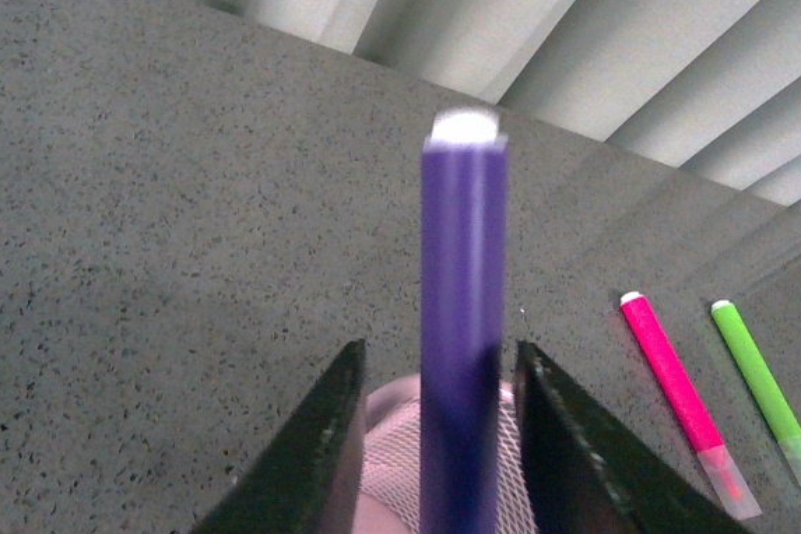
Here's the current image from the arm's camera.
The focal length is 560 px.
If this photo were turned upside down, would the purple pen at (466, 153) show up to the right or left of the pink pen at (734, 492)?
Right
After rotating the frame by 180°, which direction from the pink pen at (734, 492), right or left, would you look to find the purple pen at (466, 153)?
Right
Reading the photo as a north-up map, which of the pink pen at (734, 492) or the purple pen at (466, 153) would you reach first when walking in from its southern edge?
The pink pen
Rejecting the object shown lower in the frame, which of the purple pen at (466, 153) or the pink pen at (734, 492) would be chosen?
The purple pen
